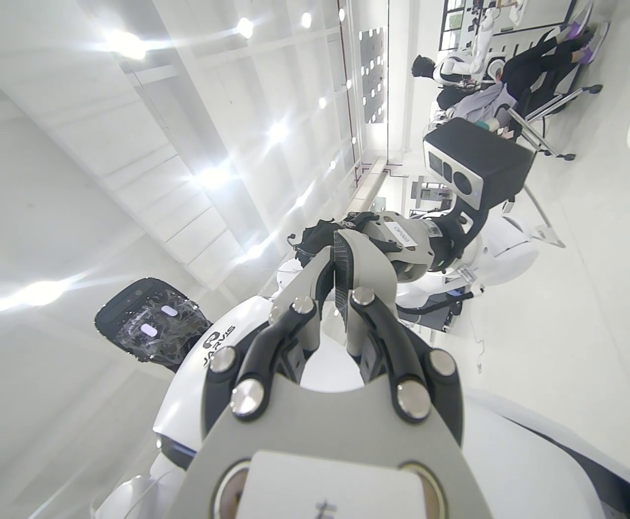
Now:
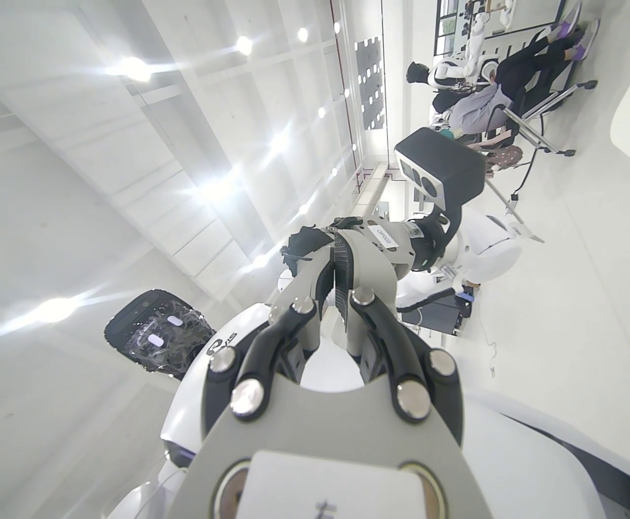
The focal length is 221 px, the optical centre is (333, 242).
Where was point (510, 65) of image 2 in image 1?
[516, 64]
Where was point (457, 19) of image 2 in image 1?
[465, 14]
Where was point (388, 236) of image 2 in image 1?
[406, 234]
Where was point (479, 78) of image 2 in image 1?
[485, 76]
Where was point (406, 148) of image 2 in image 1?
[438, 140]
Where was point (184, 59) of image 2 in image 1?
[181, 37]
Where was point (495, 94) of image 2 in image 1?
[500, 93]
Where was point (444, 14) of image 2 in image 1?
[451, 7]
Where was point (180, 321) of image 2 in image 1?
[174, 311]
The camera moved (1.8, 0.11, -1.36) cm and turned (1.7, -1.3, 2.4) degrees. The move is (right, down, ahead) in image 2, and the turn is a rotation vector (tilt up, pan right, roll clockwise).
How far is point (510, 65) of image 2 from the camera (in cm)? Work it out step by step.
In image 1: (516, 64)
Lens distortion: small
Without the rotation = (516, 64) rotated by (-1.7, 1.3, -2.4) degrees = (513, 64)
Shift in x = 513 - 510 = 3 px, too small to triangulate
Depth by eye: about 191.2 cm
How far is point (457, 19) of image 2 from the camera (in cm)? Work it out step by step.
In image 1: (465, 14)
Lens distortion: small
Without the rotation = (465, 14) rotated by (-1.7, 1.3, -2.4) degrees = (458, 19)
Shift in x = 458 - 457 = 1 px, too small to triangulate
Depth by eye: about 433.7 cm
